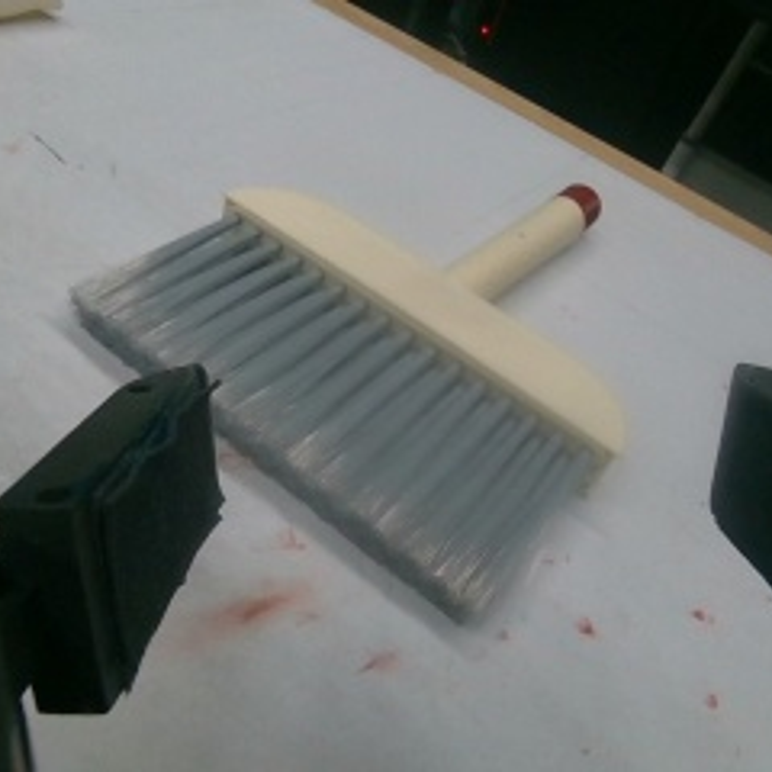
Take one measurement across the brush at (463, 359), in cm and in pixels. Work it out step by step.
Physical size ≈ 15.4 cm
Edges: (253, 190), (604, 472)
Size in the image = sqrt((604 - 253)^2 + (472 - 190)^2) = 450 px
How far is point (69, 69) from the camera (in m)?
0.32
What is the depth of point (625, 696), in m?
0.18
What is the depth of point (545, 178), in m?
0.40
